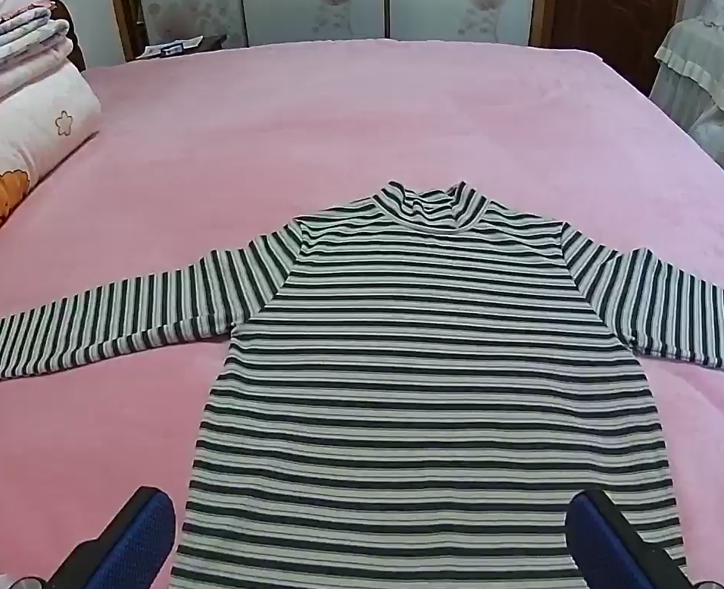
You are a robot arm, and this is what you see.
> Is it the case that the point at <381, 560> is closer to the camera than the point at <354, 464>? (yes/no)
yes
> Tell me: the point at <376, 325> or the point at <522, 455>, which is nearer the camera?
the point at <522, 455>
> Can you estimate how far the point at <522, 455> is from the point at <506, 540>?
7.5 cm
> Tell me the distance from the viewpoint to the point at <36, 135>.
73.8 cm
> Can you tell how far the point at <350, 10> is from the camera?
188.2 cm
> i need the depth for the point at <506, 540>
29.2 cm
